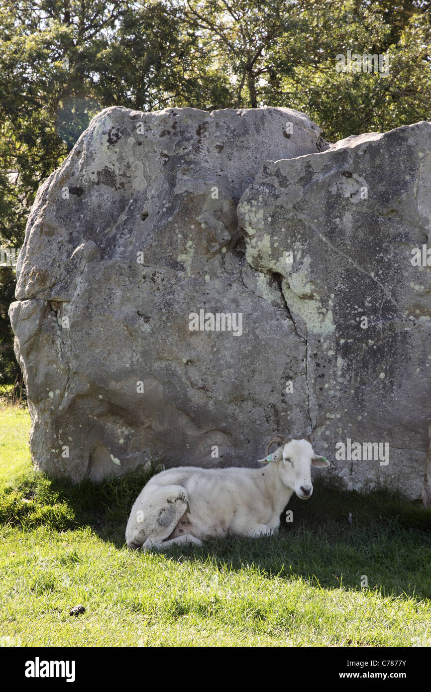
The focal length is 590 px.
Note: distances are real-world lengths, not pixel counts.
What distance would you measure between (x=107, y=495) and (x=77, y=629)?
263 cm

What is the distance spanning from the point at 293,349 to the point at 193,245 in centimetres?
176

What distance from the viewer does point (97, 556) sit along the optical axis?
5.86m

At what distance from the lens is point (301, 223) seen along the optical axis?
6957mm

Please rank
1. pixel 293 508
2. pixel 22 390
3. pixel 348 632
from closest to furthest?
pixel 348 632, pixel 293 508, pixel 22 390

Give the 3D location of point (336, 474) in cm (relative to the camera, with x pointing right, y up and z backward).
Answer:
(140, -149, -683)

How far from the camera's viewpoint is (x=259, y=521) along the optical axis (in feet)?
20.8

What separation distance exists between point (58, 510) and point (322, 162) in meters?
5.15

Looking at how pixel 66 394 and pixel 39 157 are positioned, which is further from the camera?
pixel 39 157

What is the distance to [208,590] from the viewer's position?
4.98 m

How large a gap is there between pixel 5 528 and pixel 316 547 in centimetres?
352

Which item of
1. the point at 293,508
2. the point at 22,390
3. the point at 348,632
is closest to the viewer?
the point at 348,632

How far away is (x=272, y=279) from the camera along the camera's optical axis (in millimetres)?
7223

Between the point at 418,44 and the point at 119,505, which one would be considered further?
the point at 418,44

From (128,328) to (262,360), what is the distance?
167 cm

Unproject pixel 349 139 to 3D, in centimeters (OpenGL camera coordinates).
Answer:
(168, 259, -738)

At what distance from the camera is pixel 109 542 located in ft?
20.5

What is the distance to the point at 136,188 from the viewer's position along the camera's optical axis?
7590 millimetres

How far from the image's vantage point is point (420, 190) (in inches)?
262

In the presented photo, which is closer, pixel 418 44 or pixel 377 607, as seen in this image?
pixel 377 607

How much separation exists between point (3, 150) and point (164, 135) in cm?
922

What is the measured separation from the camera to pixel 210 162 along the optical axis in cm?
745

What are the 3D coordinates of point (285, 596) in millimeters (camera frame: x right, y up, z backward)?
(583, -2070, -4867)
